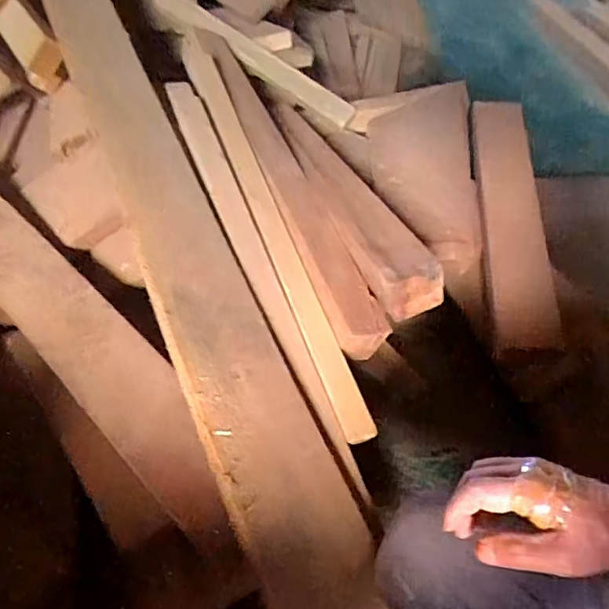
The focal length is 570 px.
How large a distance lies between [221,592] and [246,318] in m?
0.312

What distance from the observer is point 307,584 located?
0.547 metres

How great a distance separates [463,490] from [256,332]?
1.070ft

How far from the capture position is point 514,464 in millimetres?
451

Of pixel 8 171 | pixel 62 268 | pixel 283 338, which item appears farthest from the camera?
pixel 8 171

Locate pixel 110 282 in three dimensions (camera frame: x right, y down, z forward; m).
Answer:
(-0.306, -0.034, 0.894)

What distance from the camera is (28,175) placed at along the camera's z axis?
3.479 feet

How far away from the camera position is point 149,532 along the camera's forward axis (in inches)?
25.79

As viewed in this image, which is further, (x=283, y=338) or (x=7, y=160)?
(x=7, y=160)

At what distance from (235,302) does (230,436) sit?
0.604 feet

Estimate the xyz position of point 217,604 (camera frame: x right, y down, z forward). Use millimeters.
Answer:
(-96, 333, 630)

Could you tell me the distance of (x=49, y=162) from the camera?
101.8cm

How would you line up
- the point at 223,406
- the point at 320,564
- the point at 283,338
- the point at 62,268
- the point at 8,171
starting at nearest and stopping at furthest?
the point at 320,564 < the point at 223,406 < the point at 283,338 < the point at 62,268 < the point at 8,171

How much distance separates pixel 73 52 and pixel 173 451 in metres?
0.668

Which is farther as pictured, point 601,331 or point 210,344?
point 601,331

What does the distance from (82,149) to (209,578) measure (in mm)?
702

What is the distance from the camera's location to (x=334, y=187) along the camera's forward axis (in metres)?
0.879

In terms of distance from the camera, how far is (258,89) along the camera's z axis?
1126 millimetres

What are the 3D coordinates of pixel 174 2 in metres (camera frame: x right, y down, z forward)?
(-0.263, -0.610, 1.148)

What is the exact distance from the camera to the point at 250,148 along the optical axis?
92.4 cm

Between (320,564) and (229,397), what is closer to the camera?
(320,564)

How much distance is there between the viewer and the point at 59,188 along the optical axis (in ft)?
3.224

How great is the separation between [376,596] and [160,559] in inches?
10.00
